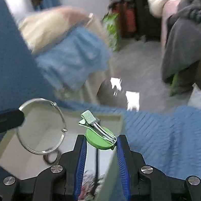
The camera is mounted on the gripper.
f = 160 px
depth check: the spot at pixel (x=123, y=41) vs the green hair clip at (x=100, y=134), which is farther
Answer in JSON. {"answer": "spot at pixel (x=123, y=41)"}
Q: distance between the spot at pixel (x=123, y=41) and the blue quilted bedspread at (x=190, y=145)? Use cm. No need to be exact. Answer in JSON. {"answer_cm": 152}
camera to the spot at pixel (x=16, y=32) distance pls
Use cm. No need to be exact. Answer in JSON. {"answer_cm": 32}
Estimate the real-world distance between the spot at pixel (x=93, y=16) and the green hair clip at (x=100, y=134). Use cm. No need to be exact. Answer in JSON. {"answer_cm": 81}
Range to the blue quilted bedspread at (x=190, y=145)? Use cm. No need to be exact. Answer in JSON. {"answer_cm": 31}
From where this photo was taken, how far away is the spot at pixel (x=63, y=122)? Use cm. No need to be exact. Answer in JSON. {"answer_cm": 37}
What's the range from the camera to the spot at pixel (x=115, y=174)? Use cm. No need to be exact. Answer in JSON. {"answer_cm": 28}
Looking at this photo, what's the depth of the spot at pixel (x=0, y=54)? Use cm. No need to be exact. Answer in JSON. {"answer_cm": 30}
